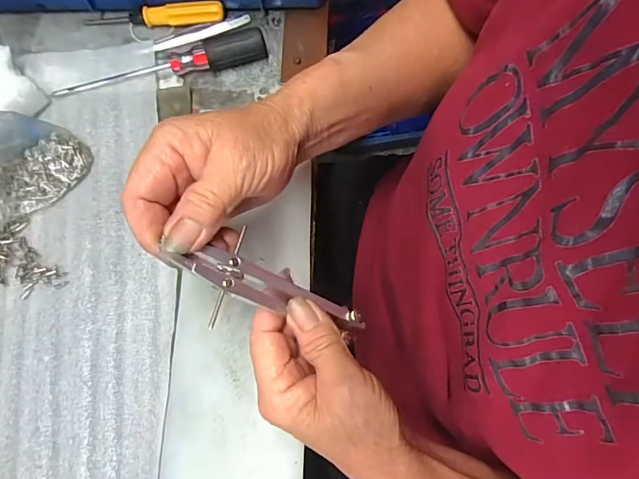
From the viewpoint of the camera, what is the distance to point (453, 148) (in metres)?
0.22

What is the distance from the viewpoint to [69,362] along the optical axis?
0.28 metres

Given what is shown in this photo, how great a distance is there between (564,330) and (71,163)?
13.62 inches

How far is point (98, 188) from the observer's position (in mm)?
330

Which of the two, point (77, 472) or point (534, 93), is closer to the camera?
point (534, 93)

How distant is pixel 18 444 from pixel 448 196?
1.038 ft

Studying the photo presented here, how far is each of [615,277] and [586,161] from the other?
0.04 m

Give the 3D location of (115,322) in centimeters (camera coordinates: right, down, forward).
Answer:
(-14.7, 6.0, 29.5)

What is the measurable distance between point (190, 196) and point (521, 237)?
14.9cm

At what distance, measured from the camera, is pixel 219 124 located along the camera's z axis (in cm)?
20.5

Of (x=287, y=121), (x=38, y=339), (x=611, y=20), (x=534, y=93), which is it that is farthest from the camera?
(x=38, y=339)

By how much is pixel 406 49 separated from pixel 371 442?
232mm

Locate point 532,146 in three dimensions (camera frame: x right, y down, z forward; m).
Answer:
(0.089, -0.038, 0.174)

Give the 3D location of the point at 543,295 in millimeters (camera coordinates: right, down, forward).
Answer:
(90, 23, 164)

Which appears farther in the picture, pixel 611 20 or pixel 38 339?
pixel 38 339

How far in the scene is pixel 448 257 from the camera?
22.6cm

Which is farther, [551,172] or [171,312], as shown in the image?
[171,312]

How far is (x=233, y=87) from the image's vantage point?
36.2 centimetres

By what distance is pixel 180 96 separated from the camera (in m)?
0.35

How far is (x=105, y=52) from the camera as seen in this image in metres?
0.37

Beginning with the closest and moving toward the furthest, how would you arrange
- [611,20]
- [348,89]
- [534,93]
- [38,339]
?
1. [611,20]
2. [534,93]
3. [348,89]
4. [38,339]

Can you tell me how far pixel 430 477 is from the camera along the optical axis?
0.20m

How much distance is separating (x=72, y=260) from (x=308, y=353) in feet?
0.68
